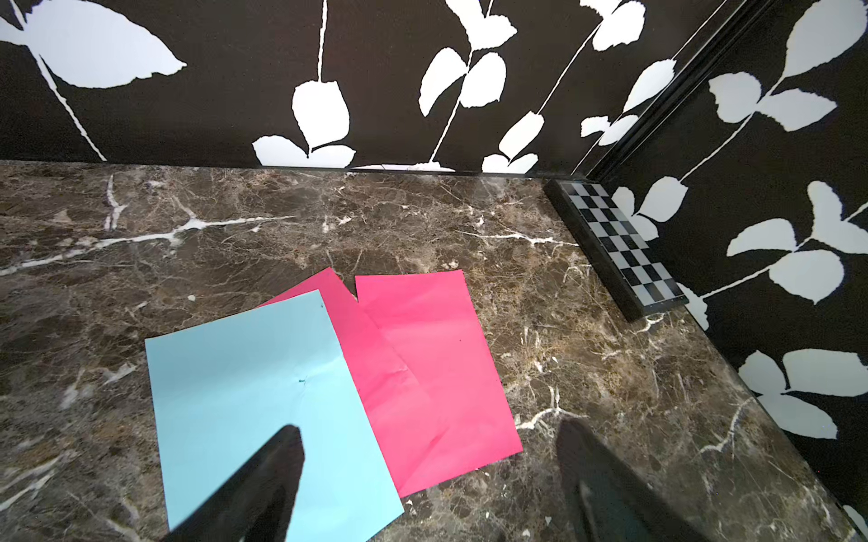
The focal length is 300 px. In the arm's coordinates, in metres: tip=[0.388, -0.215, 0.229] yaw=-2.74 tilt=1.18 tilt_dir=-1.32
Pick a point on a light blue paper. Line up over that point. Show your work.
Light blue paper: pixel (248, 373)
Where the gripper would land: (340, 491)
Error right in the picture ≈ -0.095 m
Error up in the picture ≈ 0.081 m
Picture right, in the arm's axes = (cos(yaw), sin(yaw)) = (cos(-2.74), sin(-2.74)) = (-0.920, -0.391)
Picture up, in the arm's axes = (-sin(yaw), cos(yaw)) = (0.391, -0.920)
Move = error right · picture right + error up · picture up = -0.095 · (-0.920, -0.391) + 0.081 · (0.391, -0.920) = (0.119, -0.037) m
Goal = tip + move = (0.388, -0.215) + (0.119, -0.037) = (0.507, -0.252) m
Distance to move = √(0.119² + (-0.037)²) = 0.125 m
Lined up before the move (within 0.02 m)? 0.125 ≥ 0.02, so no
